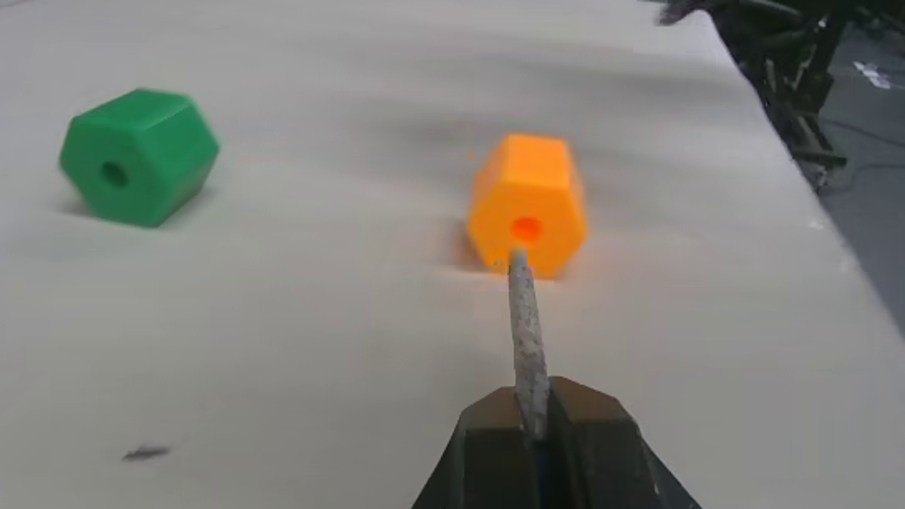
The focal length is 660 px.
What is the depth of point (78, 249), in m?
0.17
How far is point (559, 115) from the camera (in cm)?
28.5
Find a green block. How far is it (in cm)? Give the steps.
Position in the image: (140, 153)
Opposite edges: (80, 193), (202, 119)
Apparent size = √((202 − 80)² + (193 − 119)²) = 143 px
Physical size ≈ 3.8 cm
Distance = focal length × physical size / apparent size = 660 × 3.8 / 143 = 17.5 cm
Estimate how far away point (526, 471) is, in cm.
7.1
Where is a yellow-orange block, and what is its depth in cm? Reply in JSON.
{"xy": [527, 196], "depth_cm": 16.5}
